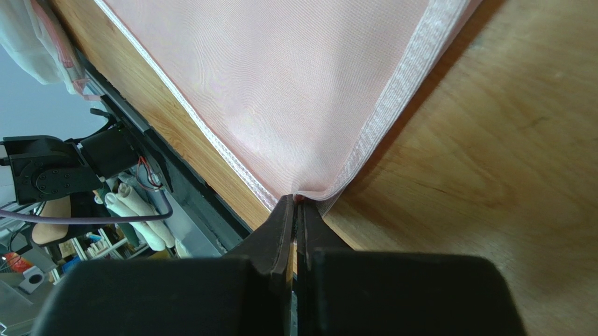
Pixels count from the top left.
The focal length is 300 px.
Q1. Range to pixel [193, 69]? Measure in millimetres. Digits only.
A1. 176

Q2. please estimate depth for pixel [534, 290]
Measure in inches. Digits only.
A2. 3.2

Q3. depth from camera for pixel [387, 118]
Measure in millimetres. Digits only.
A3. 88

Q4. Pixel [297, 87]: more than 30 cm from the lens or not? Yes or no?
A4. no

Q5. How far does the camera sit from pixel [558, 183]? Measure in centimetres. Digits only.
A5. 6.4

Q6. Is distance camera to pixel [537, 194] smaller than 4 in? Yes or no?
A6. yes

